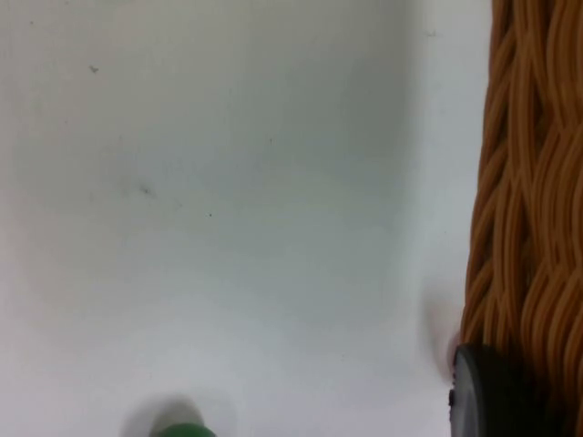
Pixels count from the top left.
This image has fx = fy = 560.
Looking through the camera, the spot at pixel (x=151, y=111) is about 270 millimetres away.
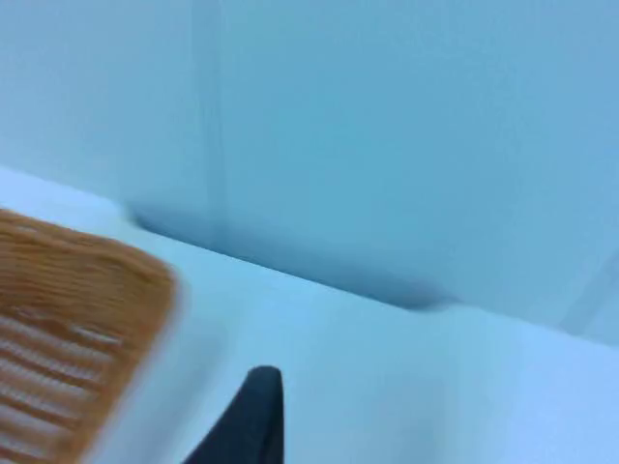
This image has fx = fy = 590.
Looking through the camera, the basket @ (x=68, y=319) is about 547 millimetres away.
